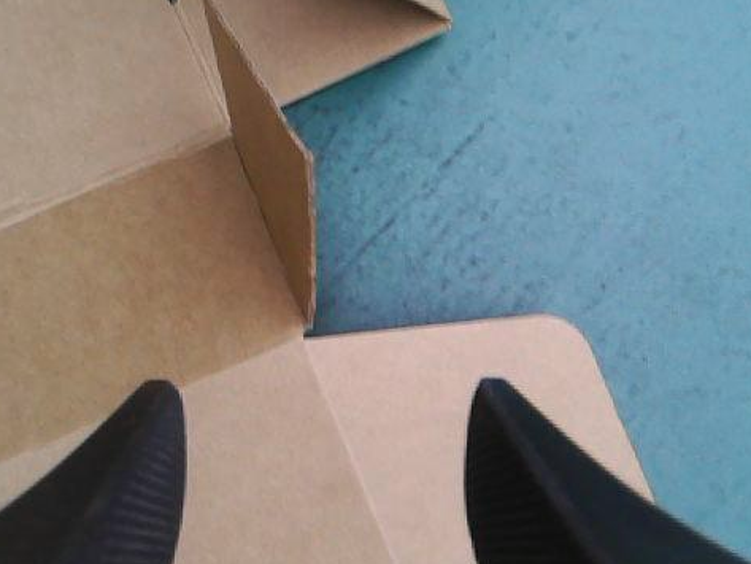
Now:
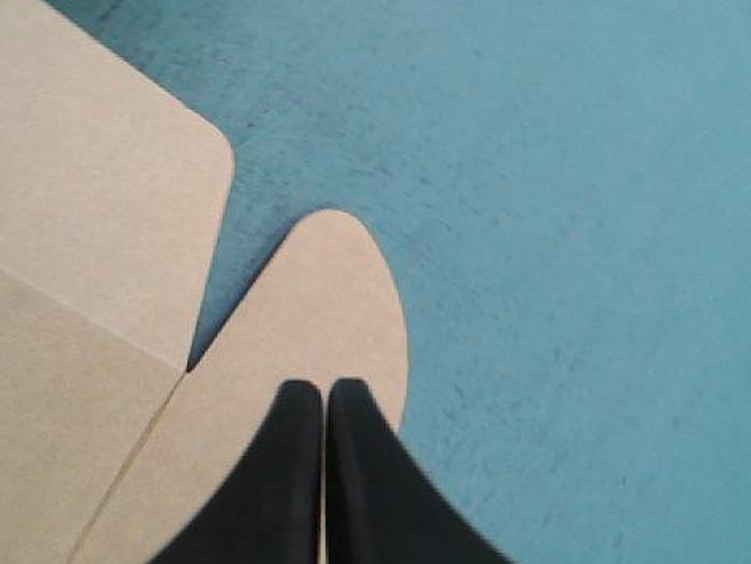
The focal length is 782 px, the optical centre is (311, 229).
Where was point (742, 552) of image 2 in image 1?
out of view
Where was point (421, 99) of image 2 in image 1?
out of view
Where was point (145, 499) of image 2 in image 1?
out of view
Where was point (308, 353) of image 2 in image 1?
hidden
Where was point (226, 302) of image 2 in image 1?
hidden
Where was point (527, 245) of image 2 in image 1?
out of view
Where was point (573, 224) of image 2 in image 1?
out of view
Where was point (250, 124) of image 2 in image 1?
[597, 289]
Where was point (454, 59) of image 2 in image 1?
out of view
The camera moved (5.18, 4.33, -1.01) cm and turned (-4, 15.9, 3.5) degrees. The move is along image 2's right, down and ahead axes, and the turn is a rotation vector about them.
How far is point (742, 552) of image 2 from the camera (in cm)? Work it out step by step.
Same point in image 1: out of view, so can't triangulate
Estimated depth ≈ 38.3 cm
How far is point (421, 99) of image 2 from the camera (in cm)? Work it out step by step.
Same point in image 1: out of view, so can't triangulate
Estimated depth ≈ 36.7 cm
